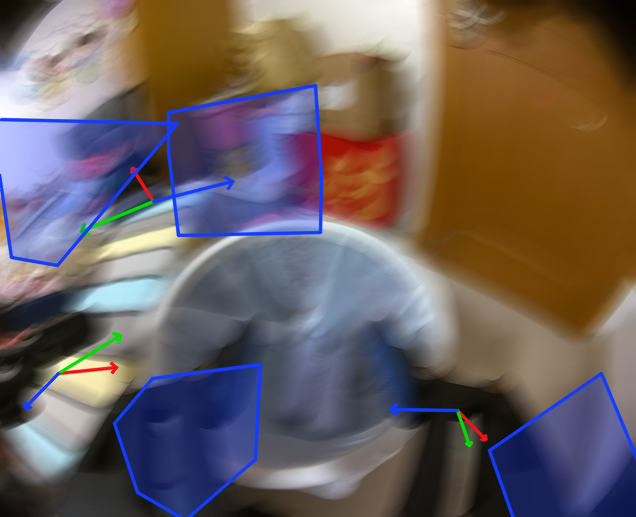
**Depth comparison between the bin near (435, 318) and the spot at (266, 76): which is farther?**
spot at (266, 76)

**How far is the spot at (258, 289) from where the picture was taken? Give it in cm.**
29

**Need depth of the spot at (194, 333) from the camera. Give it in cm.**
21

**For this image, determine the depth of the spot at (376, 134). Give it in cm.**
61

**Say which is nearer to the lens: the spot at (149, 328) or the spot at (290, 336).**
spot at (149, 328)

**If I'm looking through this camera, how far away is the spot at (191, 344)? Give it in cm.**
20

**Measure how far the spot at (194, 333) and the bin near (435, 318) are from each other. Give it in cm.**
21

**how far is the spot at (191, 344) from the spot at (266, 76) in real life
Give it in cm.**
81

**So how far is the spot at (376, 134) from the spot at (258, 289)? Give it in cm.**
57

